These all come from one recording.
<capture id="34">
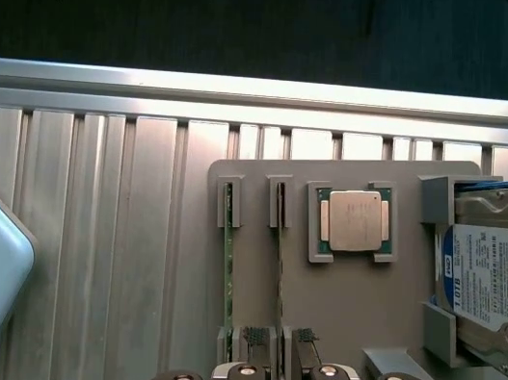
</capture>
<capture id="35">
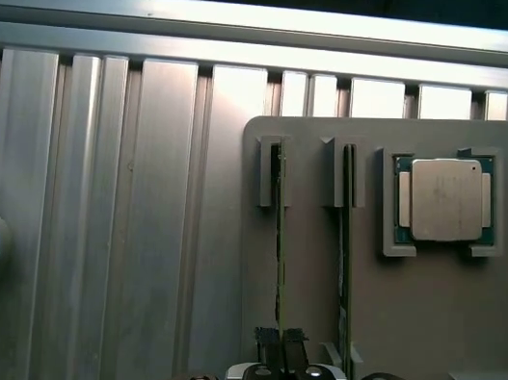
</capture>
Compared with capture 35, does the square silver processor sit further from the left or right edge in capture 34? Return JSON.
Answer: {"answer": "right"}
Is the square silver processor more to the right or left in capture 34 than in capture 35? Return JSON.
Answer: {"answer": "left"}
